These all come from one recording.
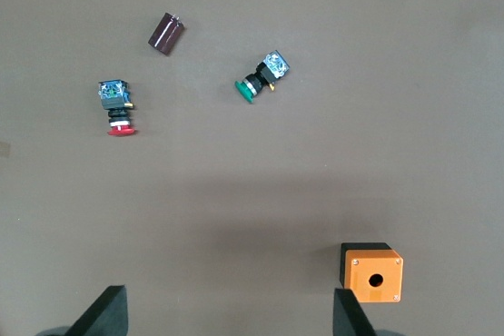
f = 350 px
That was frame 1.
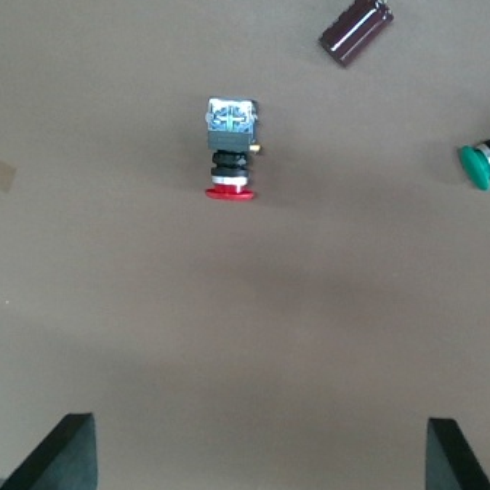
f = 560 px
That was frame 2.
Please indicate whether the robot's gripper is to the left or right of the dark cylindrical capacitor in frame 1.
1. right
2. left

1.

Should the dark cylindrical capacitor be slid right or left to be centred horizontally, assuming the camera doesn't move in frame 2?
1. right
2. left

2.

